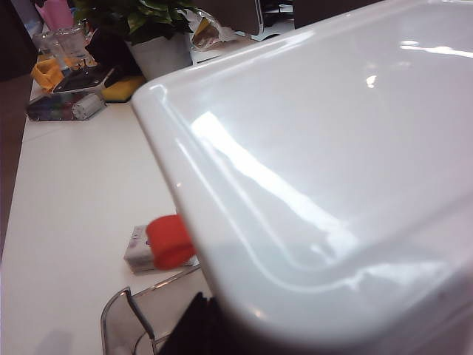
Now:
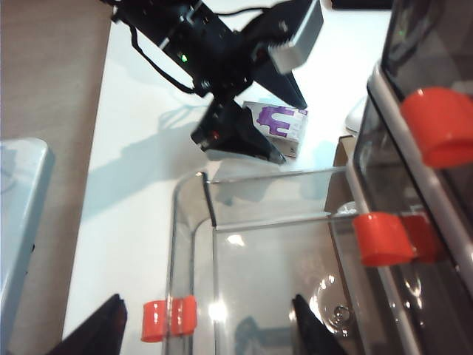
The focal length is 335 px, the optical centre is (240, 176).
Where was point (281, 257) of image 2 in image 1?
out of view
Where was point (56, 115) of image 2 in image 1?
out of view
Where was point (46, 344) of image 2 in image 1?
out of view
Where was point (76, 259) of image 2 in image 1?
out of view
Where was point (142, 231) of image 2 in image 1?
out of view
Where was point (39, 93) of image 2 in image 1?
out of view
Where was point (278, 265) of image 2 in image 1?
out of view
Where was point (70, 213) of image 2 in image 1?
out of view
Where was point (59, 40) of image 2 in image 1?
out of view
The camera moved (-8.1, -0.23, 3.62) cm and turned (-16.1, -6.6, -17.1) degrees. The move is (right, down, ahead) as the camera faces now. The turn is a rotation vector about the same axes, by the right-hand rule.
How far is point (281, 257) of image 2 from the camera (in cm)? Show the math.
Match in image 1: out of view, so can't triangulate
Estimated depth ≈ 29.3 cm
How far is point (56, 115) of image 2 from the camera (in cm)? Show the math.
Match in image 1: out of view, so can't triangulate
Estimated depth ≈ 168.9 cm
